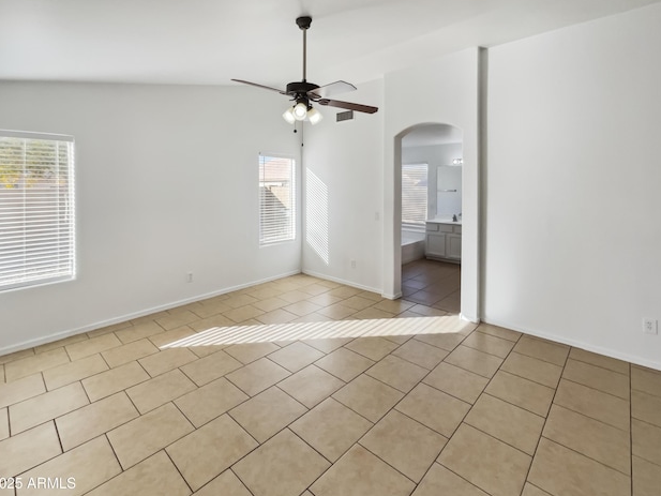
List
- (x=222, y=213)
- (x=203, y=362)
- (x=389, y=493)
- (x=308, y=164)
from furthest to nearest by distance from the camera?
(x=308, y=164), (x=222, y=213), (x=203, y=362), (x=389, y=493)

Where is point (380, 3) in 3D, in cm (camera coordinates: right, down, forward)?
(38, -184, 262)

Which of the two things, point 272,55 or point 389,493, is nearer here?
point 389,493

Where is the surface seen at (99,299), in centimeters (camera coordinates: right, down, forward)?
(-263, 59, 394)

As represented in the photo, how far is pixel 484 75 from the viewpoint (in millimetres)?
3783

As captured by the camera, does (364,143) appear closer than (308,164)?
Yes

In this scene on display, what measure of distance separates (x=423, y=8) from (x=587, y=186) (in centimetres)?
219

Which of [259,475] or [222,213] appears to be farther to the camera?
[222,213]

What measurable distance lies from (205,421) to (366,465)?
1.14m

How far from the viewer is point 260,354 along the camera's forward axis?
3357 mm

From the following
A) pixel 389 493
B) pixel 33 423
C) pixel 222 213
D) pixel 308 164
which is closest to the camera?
pixel 389 493

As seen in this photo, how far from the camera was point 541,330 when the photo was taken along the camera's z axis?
3632 mm

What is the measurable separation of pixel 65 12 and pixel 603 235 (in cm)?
438

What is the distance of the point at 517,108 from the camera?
3579 millimetres

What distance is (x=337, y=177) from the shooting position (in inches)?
217

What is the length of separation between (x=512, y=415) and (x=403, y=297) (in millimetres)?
2668

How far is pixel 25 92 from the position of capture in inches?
128

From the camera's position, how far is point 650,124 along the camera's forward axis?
2886mm

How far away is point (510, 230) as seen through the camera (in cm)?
376

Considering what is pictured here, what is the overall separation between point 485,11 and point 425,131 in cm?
345

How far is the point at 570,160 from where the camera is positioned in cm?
330

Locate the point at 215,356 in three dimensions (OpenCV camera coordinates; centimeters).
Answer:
(-110, 104, 331)

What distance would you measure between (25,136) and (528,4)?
4587mm
